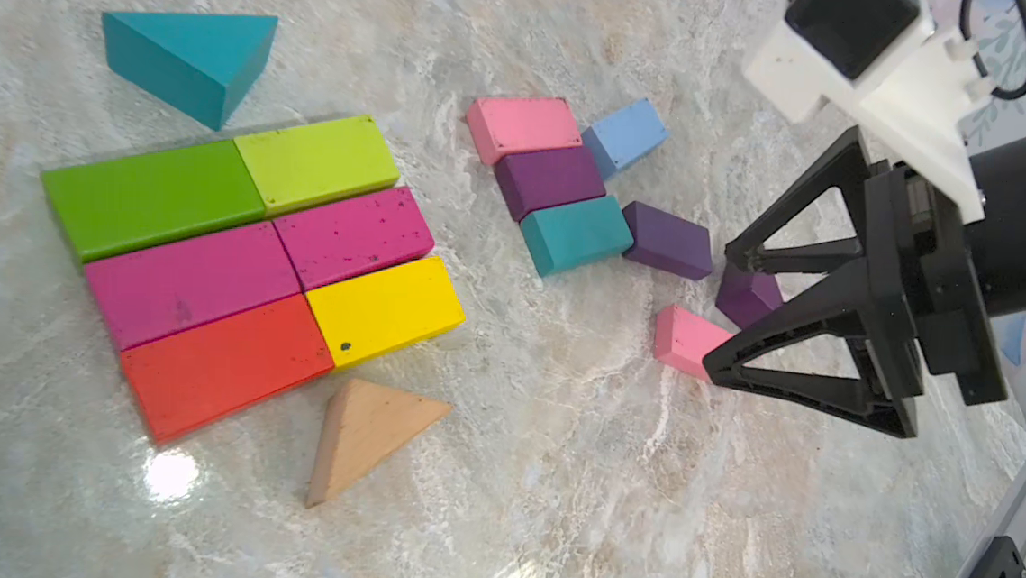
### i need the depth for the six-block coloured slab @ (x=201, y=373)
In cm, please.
20.4 centimetres

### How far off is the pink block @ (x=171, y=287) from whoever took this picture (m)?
0.205 metres

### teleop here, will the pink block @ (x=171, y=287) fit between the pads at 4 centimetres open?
yes

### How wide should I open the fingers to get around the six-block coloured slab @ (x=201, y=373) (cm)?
3.0 centimetres

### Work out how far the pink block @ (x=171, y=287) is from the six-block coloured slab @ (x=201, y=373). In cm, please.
3.0 centimetres

